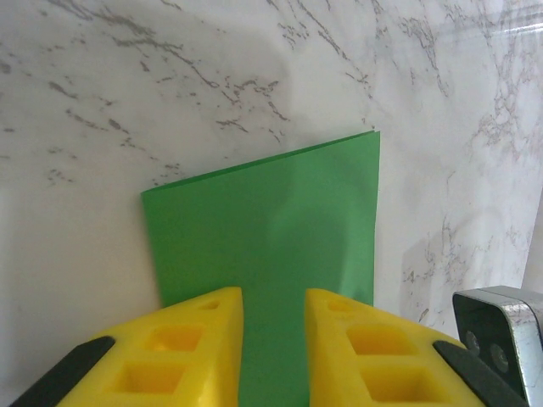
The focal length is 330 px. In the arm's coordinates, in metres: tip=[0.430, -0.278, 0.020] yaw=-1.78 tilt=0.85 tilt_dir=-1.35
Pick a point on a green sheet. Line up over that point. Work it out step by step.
Green sheet: at (277, 226)
Spot straight below the gripper: (256, 296)
Gap right in the picture ≈ 0.009 m
Gap up in the picture ≈ 0.020 m
Picture right, in the arm's axes = (cos(yaw), sin(yaw)) = (cos(-1.78), sin(-1.78)) = (-0.208, -0.978)
Picture up, in the arm's axes = (-sin(yaw), cos(yaw)) = (0.978, -0.208)
Move = gap right × picture right + gap up × picture up = 0.009 × (-0.208, -0.978) + 0.020 × (0.978, -0.208) = (0.018, -0.013) m
Target = tip + move = (0.430, -0.278) + (0.018, -0.013) = (0.448, -0.291) m
Length of the move = √(0.018² + (-0.013)²) = 0.022 m
Lined up to begin with (within 0.02 m)? 0.022 ≥ 0.02, so no
